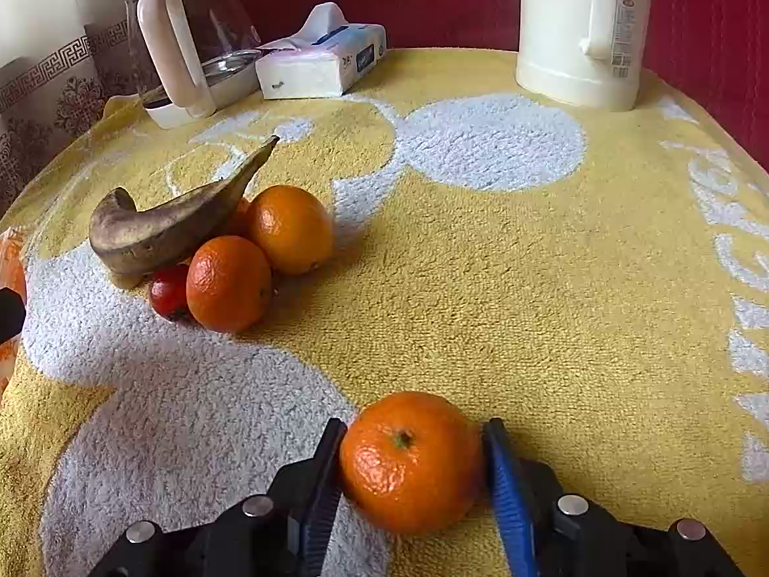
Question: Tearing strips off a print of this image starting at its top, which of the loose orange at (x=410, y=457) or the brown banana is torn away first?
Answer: The brown banana

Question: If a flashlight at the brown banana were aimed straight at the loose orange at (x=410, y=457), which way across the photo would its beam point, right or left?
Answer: Right

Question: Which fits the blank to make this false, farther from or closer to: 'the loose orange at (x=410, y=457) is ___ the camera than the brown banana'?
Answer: Farther from

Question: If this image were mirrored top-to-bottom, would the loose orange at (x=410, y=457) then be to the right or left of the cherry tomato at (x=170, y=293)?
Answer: Right

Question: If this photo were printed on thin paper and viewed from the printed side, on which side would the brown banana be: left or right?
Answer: Left

